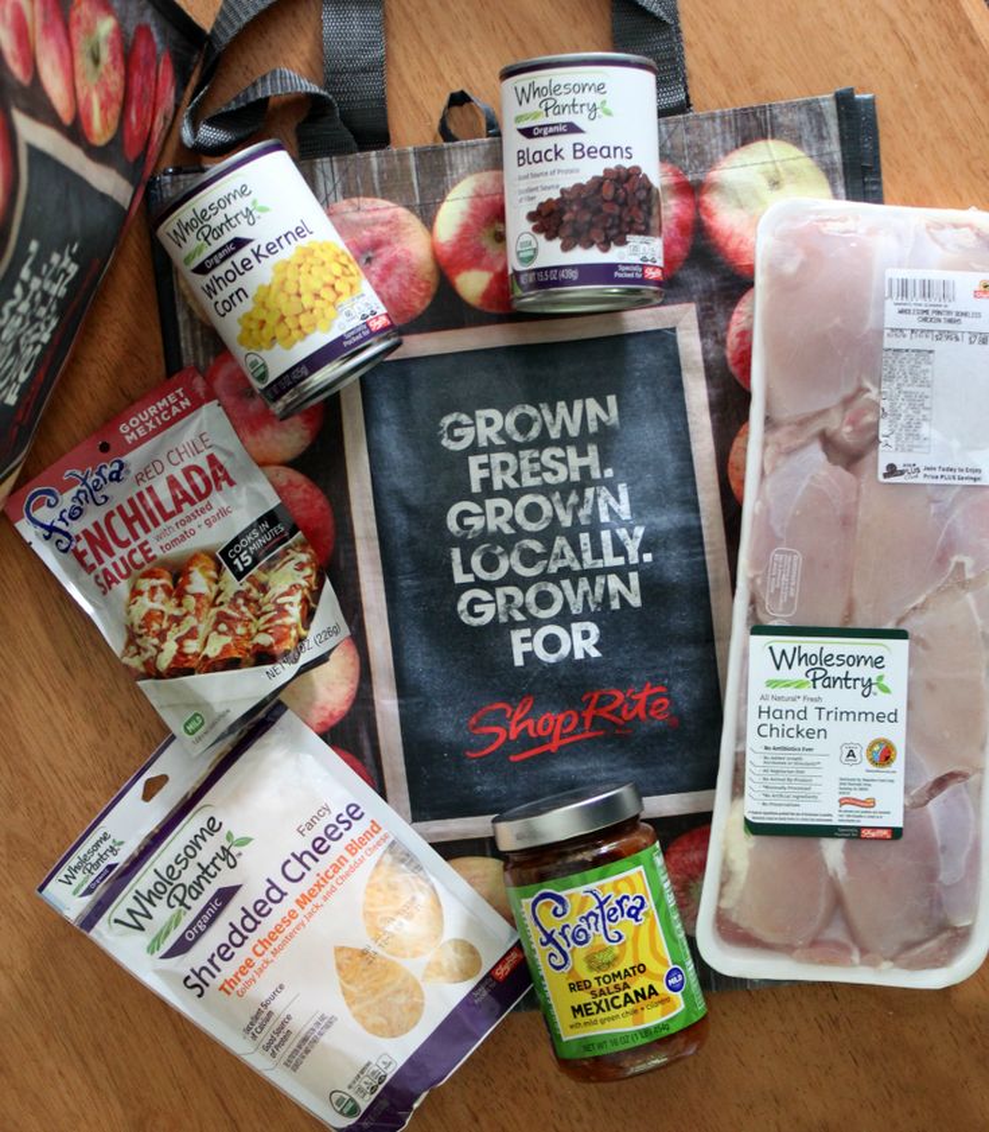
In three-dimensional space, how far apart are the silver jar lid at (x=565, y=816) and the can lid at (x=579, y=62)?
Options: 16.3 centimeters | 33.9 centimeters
33.9 centimeters
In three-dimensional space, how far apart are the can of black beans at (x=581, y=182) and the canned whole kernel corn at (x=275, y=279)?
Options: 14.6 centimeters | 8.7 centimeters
14.6 centimeters
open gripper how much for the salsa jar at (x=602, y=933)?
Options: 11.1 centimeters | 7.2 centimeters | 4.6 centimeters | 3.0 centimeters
7.2 centimeters
